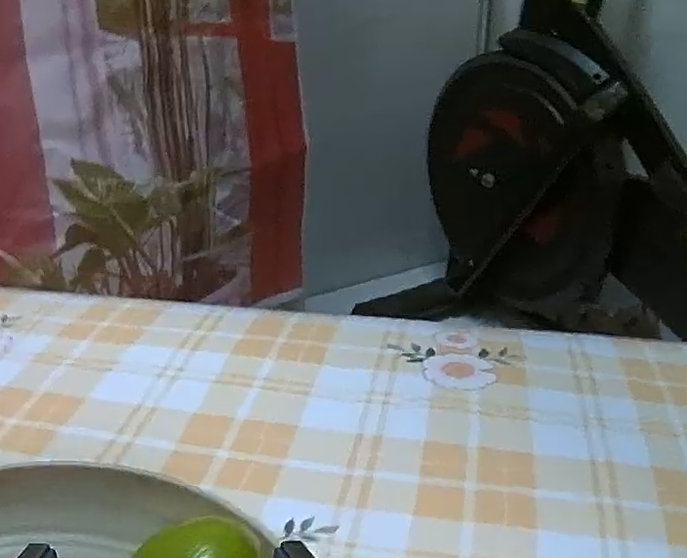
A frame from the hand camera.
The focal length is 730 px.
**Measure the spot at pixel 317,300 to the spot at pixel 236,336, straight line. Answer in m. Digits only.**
1.105

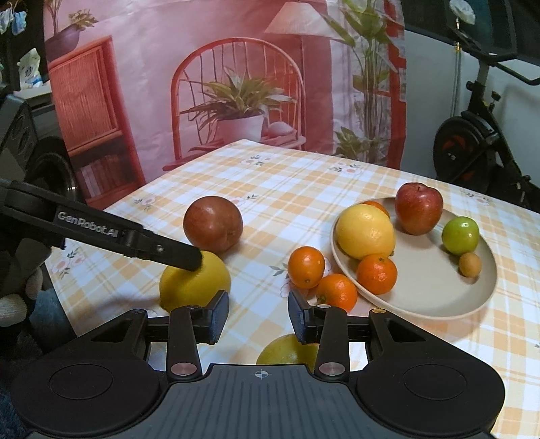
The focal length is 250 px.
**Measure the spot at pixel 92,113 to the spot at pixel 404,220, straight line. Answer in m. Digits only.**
0.739

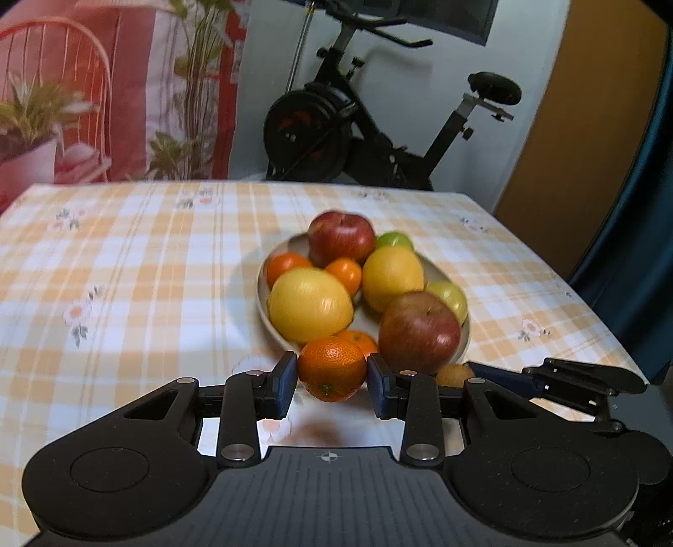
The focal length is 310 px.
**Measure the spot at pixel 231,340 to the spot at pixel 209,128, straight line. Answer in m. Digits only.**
0.828

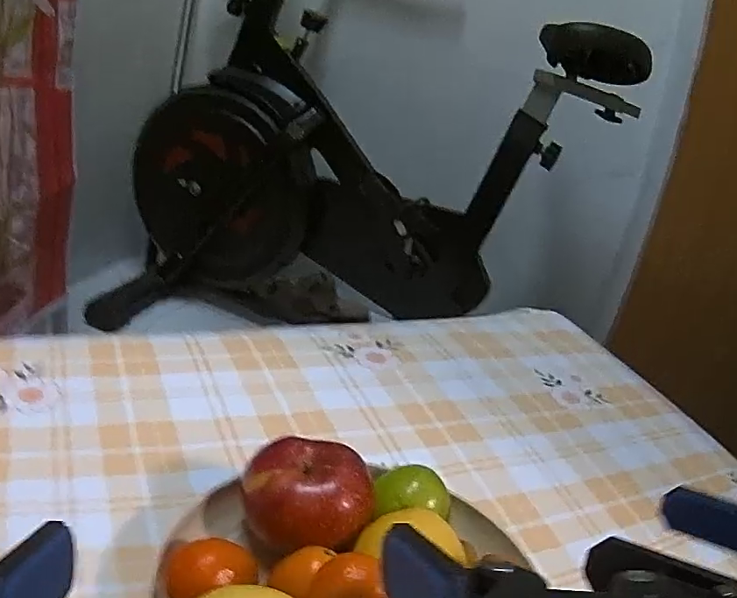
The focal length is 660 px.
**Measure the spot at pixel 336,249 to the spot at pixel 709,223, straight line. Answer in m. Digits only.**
0.787

